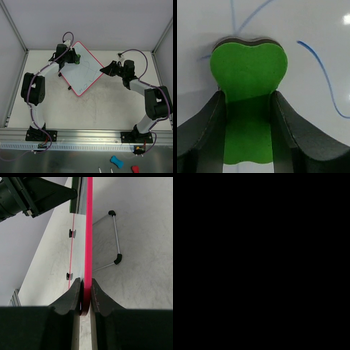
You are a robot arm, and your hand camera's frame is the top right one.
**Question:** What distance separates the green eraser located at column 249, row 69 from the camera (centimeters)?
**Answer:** It's 13.2 centimeters away.

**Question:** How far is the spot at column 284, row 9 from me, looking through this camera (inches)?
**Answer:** About 5.4 inches from the camera.

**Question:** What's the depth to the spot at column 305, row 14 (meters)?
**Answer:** Roughly 0.139 meters.

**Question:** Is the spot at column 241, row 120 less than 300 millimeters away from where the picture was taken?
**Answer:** yes

